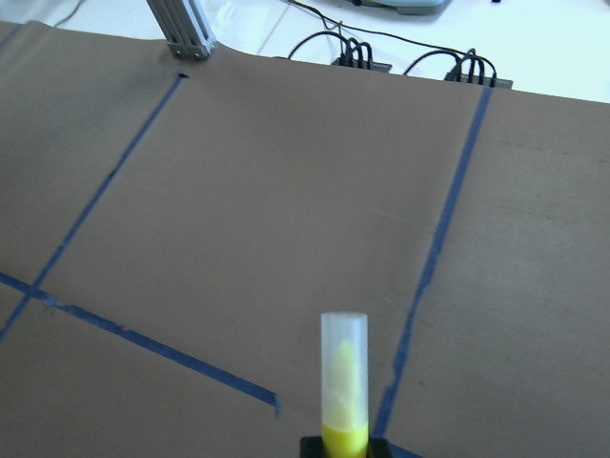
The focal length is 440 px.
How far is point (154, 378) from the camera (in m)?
0.430
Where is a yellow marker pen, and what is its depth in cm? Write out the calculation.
Position in the image: (348, 339)
Opposite edges: (322, 385), (367, 384)
Size in the image = sqrt((367 - 322)^2 + (385 - 384)^2) = 45 px
Physical size ≈ 1.5 cm
Depth = focal length * physical size / size in the image = 440 * 1.5 / 45 = 14.7 cm
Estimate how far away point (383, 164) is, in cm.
50.5
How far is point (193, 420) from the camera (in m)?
0.399
